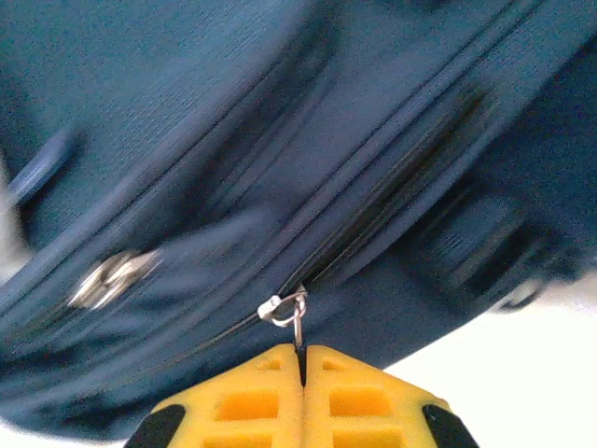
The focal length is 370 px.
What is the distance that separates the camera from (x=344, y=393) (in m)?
0.07

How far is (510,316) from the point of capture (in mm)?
154

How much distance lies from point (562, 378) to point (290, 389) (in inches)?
5.29

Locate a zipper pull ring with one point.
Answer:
(296, 316)

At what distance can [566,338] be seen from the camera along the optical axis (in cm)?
14.6

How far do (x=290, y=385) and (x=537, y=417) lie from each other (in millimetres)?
133

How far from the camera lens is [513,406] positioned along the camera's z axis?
0.492 ft

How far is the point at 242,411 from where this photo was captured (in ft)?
0.23

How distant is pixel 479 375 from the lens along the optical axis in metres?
0.15

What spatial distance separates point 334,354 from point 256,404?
2.2 centimetres

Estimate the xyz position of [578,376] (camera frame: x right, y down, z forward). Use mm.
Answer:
(111, 59, 143)

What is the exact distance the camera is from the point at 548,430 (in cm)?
14.5

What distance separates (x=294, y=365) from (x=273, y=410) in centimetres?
1.2

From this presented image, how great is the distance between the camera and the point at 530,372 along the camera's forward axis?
149 millimetres

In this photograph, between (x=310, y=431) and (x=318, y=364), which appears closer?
(x=310, y=431)

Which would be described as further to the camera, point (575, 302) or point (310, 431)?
point (575, 302)

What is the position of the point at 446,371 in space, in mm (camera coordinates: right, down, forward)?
(65, 63, 160)

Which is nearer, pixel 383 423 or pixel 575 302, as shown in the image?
pixel 383 423
